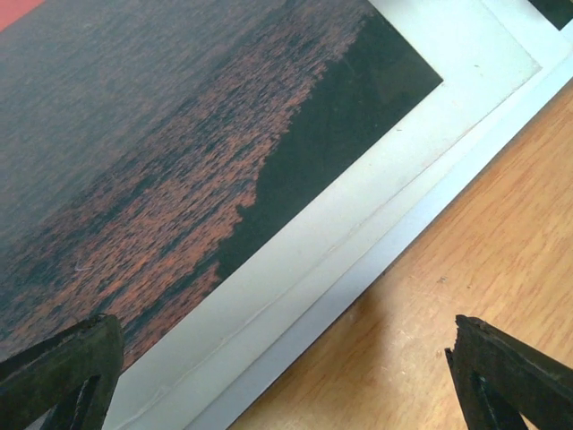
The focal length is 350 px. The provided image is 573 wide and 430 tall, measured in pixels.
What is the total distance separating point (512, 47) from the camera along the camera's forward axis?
15.1 cm

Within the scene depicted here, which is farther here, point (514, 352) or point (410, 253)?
point (410, 253)

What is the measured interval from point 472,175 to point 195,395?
5.33 inches

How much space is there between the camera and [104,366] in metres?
0.085

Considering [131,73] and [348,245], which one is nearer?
[348,245]

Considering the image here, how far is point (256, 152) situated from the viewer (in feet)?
0.501

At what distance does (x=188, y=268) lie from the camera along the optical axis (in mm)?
144

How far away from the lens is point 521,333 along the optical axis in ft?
0.422

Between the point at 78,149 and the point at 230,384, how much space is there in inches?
4.56

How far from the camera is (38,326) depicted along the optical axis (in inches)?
5.40

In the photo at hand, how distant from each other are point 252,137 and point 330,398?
10.7cm

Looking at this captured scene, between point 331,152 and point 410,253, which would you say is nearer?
point 410,253

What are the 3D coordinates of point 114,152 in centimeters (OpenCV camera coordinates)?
(-7.3, -2.6, 15.0)

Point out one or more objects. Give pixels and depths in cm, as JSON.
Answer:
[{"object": "plain white paper sheet", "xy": [385, 247], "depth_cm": 13.0}]

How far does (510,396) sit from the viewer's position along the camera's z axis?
0.069m

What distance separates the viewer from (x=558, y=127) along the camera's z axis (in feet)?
0.470

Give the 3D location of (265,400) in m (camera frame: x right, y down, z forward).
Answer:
(-0.006, 0.064, 0.120)

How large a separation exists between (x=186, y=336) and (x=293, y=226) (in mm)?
61
